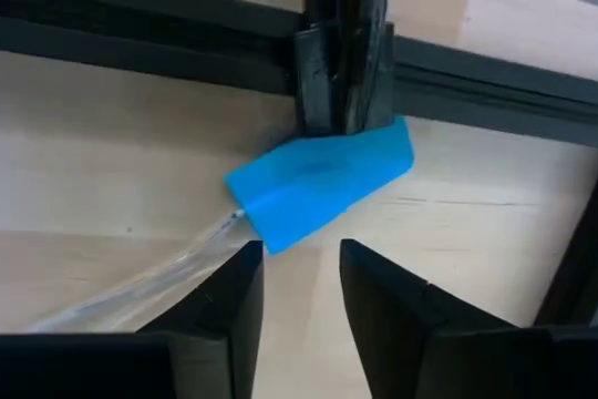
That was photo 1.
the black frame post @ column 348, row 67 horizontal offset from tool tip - 0.7 centimeters right
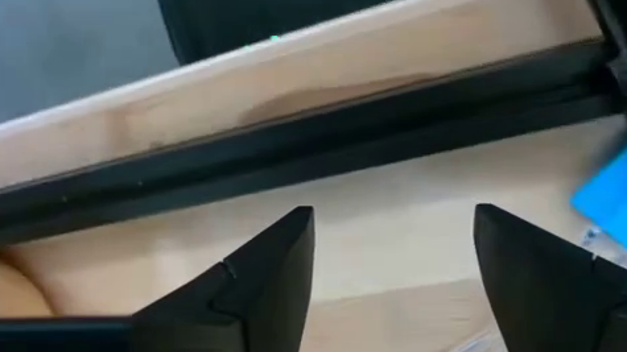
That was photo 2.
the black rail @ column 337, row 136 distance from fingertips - 3.6 centimeters
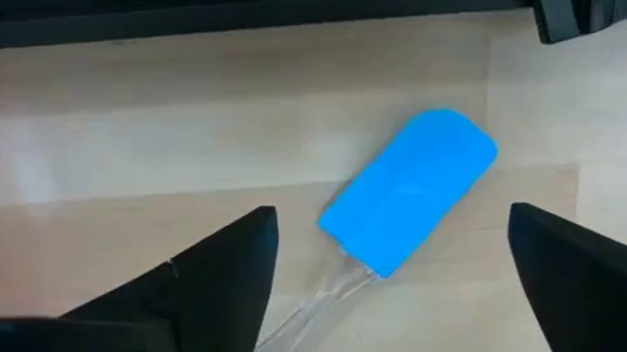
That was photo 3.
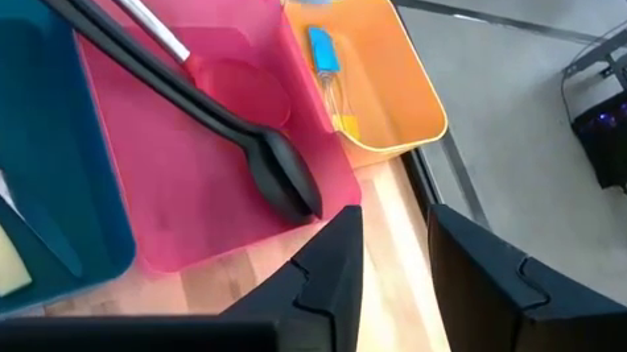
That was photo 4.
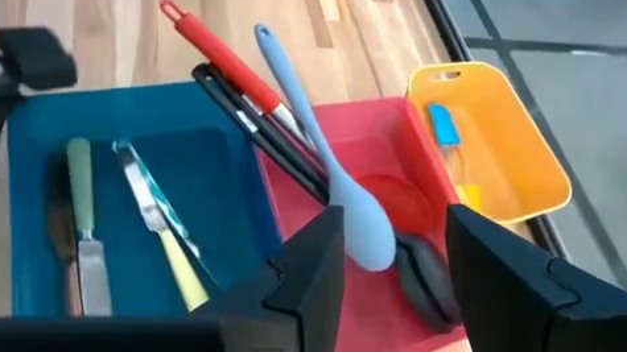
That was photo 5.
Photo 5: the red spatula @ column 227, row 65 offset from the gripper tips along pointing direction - 28.8 centimeters
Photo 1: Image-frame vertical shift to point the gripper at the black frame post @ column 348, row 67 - up
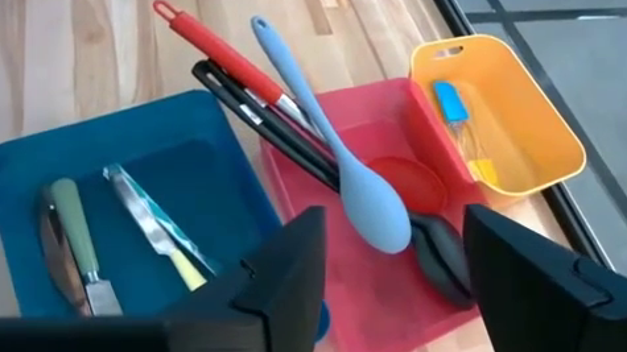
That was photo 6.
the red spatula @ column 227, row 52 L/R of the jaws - left
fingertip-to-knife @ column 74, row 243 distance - 36.6 centimeters
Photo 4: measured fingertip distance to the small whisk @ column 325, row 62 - 40.3 centimeters
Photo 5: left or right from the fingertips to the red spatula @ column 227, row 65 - left
